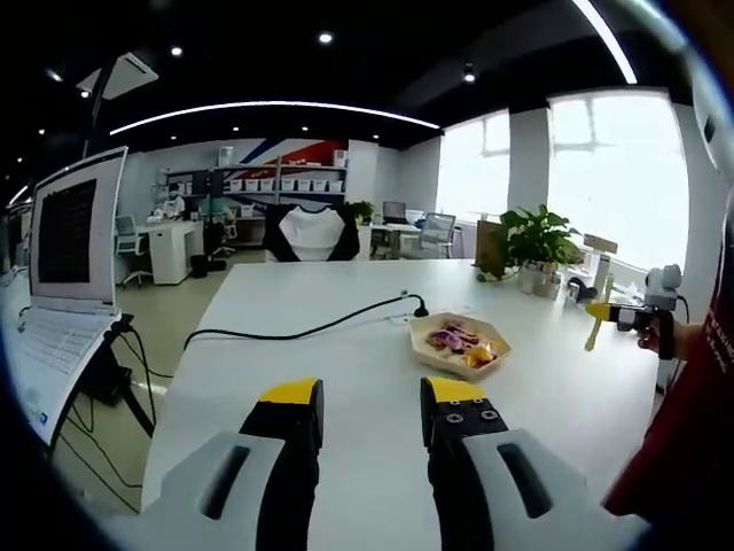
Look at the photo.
Along the camera's viewing axis, the surface at (473, 300) is 0.72 meters out.
The camera sees the surface at (189, 168) at a depth of 3.61 meters.
From the lens, the surface at (499, 371) is about 0.37 meters away.
Relative to the camera, the surface at (481, 136) sits at a depth of 2.94 meters.
